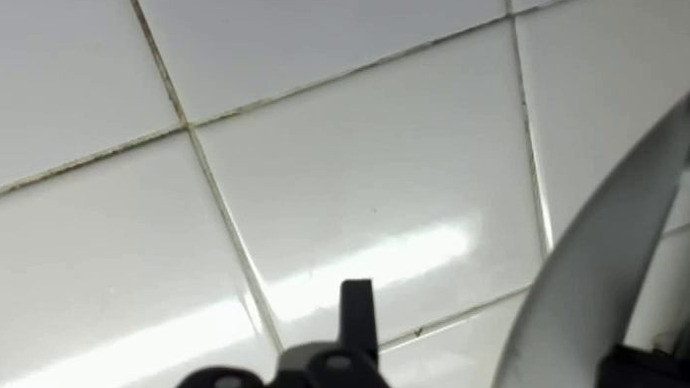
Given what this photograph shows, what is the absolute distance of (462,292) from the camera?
0.288 m

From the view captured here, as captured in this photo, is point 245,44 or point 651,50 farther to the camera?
point 651,50

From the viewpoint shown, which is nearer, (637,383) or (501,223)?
(637,383)

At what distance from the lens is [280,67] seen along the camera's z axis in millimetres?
230

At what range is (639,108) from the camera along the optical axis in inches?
10.68

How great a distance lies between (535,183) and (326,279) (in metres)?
0.087

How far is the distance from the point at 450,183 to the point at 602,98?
6.3cm

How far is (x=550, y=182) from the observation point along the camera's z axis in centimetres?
27.5

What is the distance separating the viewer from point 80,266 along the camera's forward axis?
24.1 cm

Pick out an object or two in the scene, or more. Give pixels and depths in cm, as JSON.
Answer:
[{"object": "curved grey door handle", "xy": [583, 299], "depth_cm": 15.9}]

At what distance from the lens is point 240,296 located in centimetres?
26.2

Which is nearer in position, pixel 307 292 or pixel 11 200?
pixel 11 200

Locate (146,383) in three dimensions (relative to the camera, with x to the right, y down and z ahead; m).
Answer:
(-0.074, 0.071, 0.268)

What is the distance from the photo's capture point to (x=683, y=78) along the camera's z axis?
27.1cm

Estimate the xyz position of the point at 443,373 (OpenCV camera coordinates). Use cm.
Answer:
(4.2, 7.7, 30.5)

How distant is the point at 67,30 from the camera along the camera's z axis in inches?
8.24

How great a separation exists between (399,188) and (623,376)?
0.131m

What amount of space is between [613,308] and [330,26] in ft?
0.406
